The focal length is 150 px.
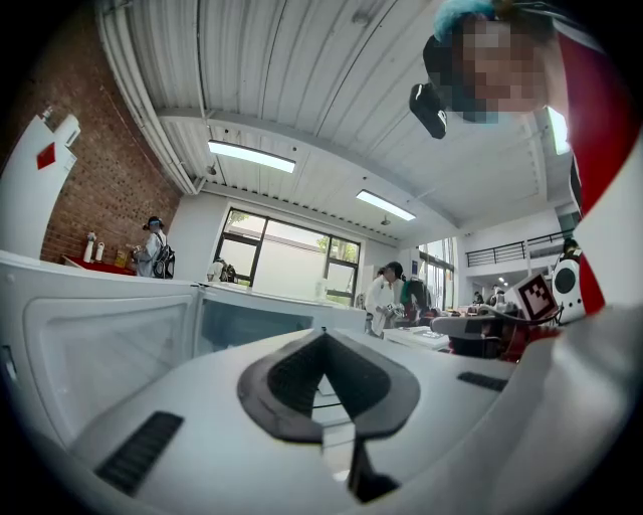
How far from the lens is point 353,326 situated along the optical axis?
0.350 m

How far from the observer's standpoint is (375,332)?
1458mm

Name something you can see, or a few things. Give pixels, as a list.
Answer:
- door (100, 342)

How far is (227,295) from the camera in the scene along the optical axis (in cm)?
29.3

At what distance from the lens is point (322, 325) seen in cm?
34.7

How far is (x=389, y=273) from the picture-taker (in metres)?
1.646

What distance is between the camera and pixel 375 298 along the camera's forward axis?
153.2 cm
